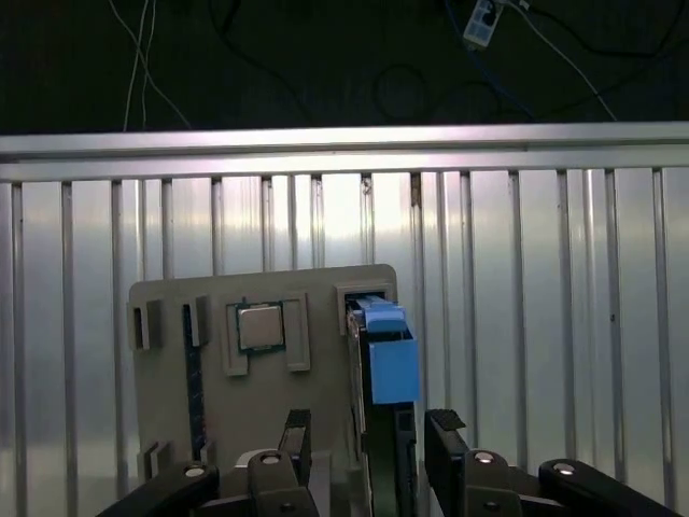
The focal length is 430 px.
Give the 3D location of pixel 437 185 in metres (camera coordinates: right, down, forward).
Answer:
(0.078, -0.063, 0.346)

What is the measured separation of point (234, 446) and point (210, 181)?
0.208m

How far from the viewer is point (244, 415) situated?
0.328 metres

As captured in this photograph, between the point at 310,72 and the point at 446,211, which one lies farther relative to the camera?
the point at 310,72

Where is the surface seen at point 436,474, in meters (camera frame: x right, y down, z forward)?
(0.029, 0.065, 0.130)

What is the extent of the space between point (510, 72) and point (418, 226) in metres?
1.071

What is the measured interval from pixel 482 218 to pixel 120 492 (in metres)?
0.363

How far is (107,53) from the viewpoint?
118.2cm

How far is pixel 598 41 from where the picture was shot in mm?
1209

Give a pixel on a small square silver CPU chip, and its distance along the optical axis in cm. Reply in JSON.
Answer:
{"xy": [258, 327], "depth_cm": 32.0}

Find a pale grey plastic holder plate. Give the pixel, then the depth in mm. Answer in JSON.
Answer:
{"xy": [269, 400], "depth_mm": 328}

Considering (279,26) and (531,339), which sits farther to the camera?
(279,26)

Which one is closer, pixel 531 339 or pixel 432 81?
pixel 531 339

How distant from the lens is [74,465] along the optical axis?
33.8 cm

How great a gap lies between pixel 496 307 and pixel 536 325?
0.036 metres

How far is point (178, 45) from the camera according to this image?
1.178 m

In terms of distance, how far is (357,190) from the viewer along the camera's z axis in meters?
0.344

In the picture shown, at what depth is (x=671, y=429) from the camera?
13.57 inches

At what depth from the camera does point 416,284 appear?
0.345m
